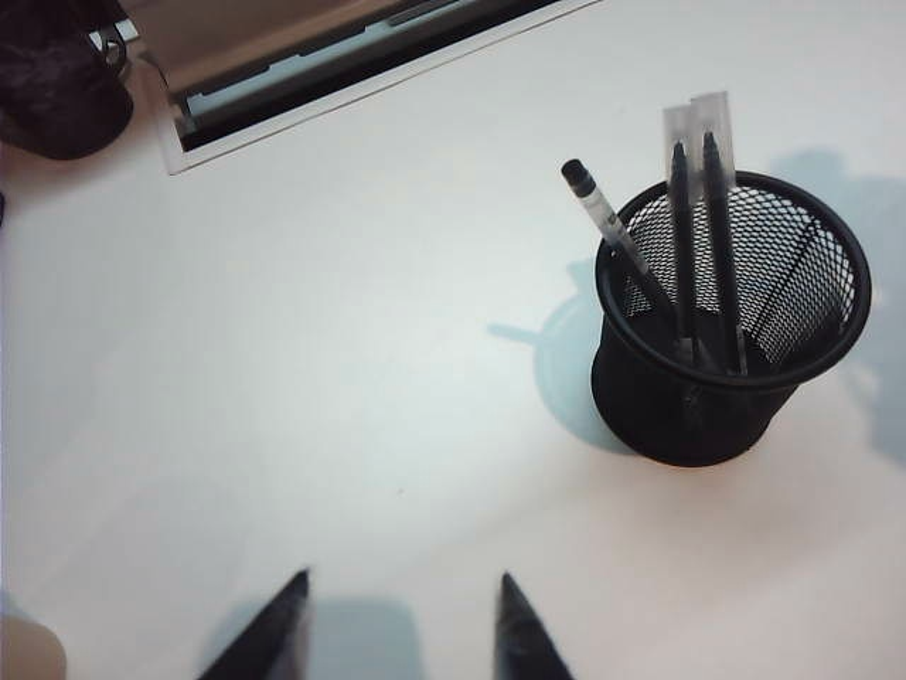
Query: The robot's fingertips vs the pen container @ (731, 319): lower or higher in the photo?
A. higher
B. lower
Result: B
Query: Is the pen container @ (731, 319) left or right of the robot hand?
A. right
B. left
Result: A
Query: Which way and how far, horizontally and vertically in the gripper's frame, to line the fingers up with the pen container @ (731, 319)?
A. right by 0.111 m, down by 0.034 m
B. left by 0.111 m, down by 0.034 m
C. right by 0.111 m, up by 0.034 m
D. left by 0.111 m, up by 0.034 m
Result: A
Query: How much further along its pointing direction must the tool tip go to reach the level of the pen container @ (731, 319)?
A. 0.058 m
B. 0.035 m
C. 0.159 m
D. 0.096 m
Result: C
